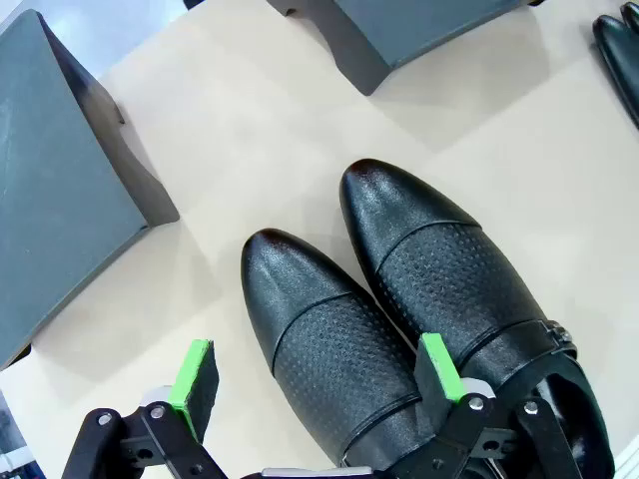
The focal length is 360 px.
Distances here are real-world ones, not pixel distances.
The distance from pixel (457, 284) to pixel (51, 202) is 26.0 centimetres.
The distance from pixel (282, 22) to pixel (172, 267) is 23.5 centimetres.
The distance from pixel (49, 407) to pixel (416, 344) is 34.0 centimetres.
By my estimate, pixel (180, 23) is 29.9 centimetres from the camera.
From the lens, pixel (282, 22) is about 28.5 centimetres away.
Between pixel (51, 202) and pixel (49, 407), the one lying at greater depth is pixel (49, 407).
The photo places pixel (416, 344) at a depth of 18.9 centimetres.
